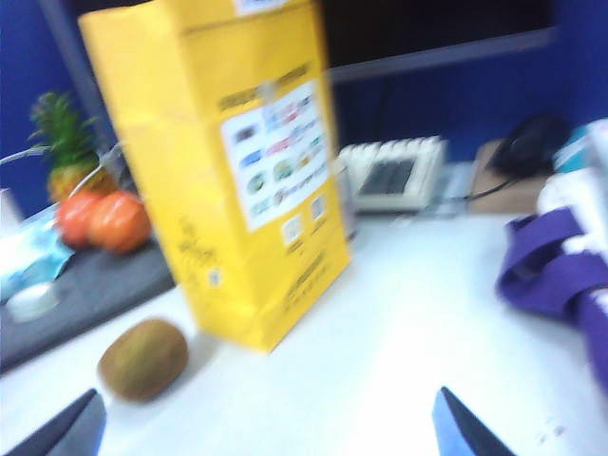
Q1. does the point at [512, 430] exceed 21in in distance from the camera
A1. no

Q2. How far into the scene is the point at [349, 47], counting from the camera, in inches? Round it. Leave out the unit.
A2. 19

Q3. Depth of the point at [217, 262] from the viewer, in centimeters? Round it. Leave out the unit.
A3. 35

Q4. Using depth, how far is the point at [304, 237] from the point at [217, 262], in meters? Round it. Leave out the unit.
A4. 0.08

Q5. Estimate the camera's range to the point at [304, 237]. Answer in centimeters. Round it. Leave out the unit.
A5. 39

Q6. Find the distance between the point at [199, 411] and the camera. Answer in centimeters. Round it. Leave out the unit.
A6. 33

